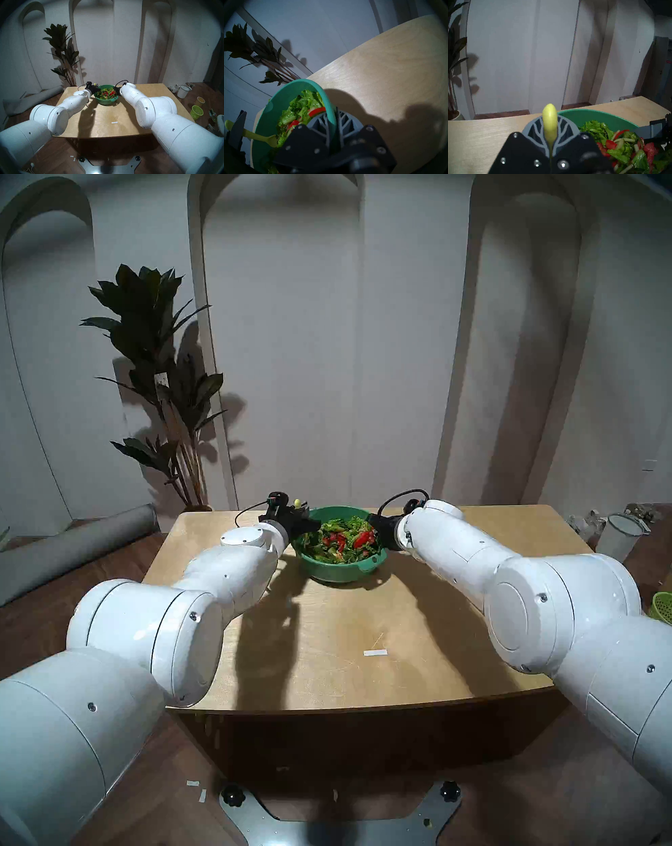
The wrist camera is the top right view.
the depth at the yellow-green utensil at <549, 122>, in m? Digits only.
0.097
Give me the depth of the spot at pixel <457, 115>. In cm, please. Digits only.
81.7
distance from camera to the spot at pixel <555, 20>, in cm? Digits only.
109.4
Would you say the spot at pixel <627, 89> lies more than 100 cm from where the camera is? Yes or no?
yes
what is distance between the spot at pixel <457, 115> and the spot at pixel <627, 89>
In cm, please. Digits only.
379.4
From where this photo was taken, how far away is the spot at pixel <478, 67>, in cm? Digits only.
103.7
